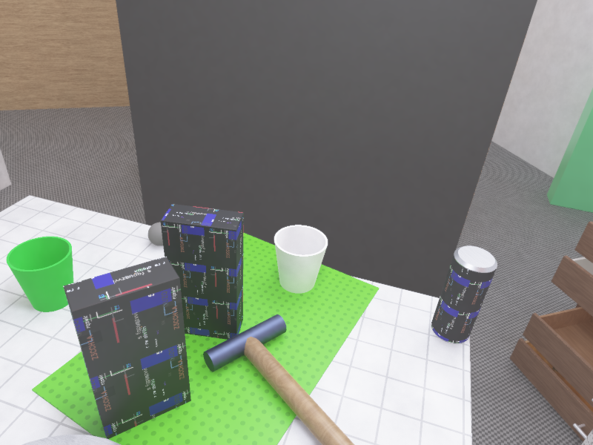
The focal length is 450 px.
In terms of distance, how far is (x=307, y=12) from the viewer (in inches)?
34.55

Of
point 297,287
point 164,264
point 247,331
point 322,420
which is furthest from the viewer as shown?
point 297,287

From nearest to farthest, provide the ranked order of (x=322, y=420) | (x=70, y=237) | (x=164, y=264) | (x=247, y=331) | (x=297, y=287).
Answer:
(x=164, y=264) < (x=322, y=420) < (x=247, y=331) < (x=297, y=287) < (x=70, y=237)

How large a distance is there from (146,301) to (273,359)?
196 millimetres

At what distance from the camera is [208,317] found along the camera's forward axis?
22.51 inches

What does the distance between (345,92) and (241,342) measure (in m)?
0.590

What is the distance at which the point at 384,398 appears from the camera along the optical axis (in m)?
0.535

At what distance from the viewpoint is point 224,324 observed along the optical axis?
0.576m

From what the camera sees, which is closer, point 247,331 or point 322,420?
point 322,420

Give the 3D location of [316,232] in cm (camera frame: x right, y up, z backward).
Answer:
(3.0, -1.5, -68.2)

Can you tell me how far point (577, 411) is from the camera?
1.421 m

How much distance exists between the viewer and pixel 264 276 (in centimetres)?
70.5

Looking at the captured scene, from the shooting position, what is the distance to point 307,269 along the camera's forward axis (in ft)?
2.113

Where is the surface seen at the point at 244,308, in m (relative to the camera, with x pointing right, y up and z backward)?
(-0.074, -0.123, -0.643)

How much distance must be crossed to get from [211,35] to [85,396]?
2.467 ft

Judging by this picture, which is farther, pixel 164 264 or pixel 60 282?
pixel 60 282

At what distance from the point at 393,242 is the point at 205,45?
0.622 metres

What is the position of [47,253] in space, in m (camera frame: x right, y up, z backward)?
(-0.351, -0.043, -0.629)

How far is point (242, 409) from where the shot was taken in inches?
19.98

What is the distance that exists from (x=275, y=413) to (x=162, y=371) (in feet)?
0.451

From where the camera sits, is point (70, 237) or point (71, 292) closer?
point (71, 292)

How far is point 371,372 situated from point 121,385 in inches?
11.73

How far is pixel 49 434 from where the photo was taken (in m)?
0.469
